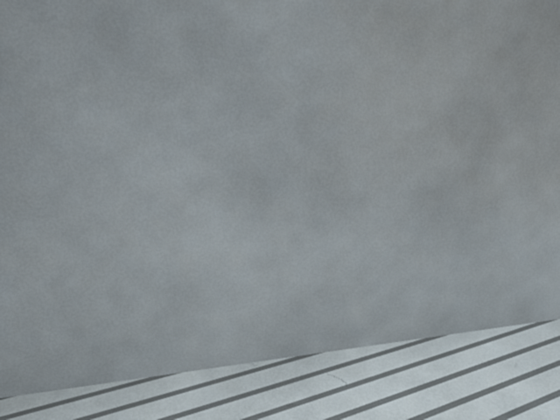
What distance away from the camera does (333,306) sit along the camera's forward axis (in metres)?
0.188

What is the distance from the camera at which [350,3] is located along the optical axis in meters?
0.151

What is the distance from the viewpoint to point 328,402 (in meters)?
0.165

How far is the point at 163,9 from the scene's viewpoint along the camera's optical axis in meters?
0.138

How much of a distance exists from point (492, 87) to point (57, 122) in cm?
16.3

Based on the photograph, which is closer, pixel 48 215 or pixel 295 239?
pixel 48 215

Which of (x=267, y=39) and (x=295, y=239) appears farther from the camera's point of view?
(x=295, y=239)

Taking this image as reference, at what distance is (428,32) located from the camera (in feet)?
0.525

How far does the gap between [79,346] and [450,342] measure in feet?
0.530

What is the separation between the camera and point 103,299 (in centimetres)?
16.4

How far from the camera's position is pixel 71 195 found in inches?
5.89

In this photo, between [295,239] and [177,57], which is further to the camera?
[295,239]

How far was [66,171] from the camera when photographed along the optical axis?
0.147 meters

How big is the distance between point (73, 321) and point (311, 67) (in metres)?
0.130

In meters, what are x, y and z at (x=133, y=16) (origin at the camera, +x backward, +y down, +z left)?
(-0.137, -0.062, 0.047)

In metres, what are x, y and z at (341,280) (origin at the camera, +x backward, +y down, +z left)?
(-0.185, 0.030, -0.026)

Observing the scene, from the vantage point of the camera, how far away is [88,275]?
15.9 centimetres

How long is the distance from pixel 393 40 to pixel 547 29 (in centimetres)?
6.6

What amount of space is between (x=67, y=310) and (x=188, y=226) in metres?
0.055

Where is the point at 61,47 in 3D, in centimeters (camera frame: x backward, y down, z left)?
(-13.5, -5.1, 6.9)

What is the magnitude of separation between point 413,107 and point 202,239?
9.6 cm
